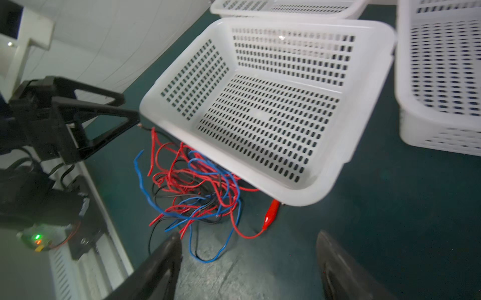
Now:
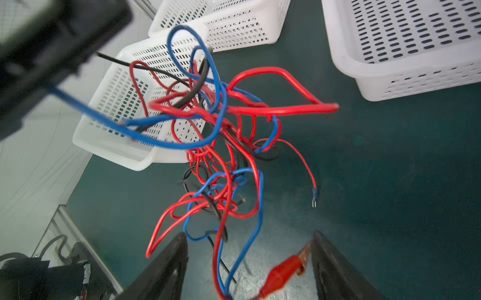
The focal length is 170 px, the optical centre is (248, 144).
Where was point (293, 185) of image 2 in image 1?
hidden
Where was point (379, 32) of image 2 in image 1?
[431, 85]
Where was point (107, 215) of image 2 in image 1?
[117, 160]
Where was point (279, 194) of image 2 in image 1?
hidden
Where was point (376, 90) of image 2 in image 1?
[420, 135]
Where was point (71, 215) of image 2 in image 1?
hidden
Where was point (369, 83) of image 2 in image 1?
[417, 127]
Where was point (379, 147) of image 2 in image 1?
[403, 188]
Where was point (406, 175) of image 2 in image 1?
[423, 220]
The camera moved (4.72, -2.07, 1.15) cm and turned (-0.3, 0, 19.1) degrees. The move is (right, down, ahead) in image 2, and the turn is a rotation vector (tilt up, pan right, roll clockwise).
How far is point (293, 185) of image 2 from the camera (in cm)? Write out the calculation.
Match in image 1: hidden, so can't triangulate
Depth ≈ 24.0 cm
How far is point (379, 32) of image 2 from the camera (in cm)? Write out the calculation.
Match in image 1: (431, 85)
Lens distortion: small, but non-square pixels can throw off triangulation
Depth ≈ 25.2 cm
